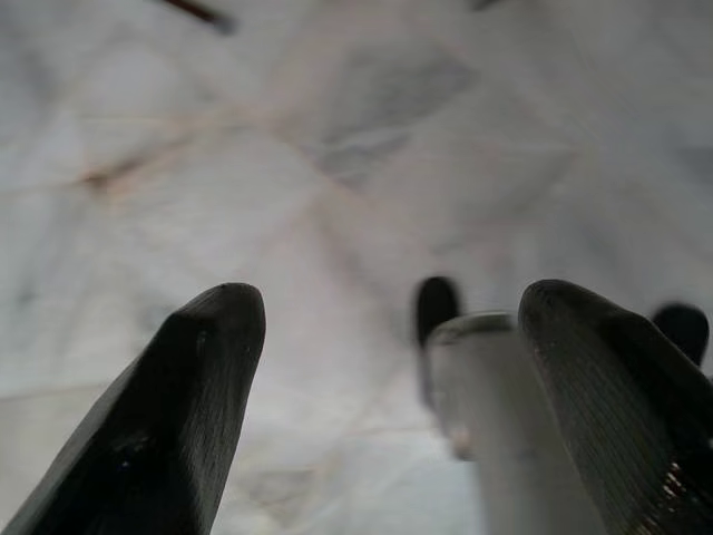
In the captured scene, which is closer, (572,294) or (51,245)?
(572,294)

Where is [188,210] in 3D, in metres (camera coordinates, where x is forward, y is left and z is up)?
(0.734, 0.280, 0.093)

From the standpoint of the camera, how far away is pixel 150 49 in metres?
0.76

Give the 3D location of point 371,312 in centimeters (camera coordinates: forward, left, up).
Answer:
(66.5, -1.5, -6.6)

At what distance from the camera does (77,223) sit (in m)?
0.76

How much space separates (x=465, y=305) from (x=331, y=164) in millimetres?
291

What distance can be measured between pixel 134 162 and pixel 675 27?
93.7 cm

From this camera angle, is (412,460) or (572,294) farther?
(412,460)

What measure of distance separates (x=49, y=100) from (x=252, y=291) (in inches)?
35.32

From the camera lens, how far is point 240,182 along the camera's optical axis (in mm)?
723

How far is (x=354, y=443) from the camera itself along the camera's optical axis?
2.202ft

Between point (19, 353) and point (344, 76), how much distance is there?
2.341ft

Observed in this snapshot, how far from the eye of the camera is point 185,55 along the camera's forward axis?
0.75 m

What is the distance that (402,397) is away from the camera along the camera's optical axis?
2.170 ft

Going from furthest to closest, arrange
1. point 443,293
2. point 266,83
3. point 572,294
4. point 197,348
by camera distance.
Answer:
point 266,83
point 443,293
point 572,294
point 197,348

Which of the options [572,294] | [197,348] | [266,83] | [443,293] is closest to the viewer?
[197,348]

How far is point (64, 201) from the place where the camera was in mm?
766

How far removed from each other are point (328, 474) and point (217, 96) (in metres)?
0.62

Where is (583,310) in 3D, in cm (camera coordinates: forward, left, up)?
(8.1, -4.0, -0.8)

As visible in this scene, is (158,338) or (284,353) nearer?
(158,338)

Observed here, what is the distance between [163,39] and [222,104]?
0.16 m

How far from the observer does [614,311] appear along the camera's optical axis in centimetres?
7.8

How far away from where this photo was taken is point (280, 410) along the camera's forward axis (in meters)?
0.68
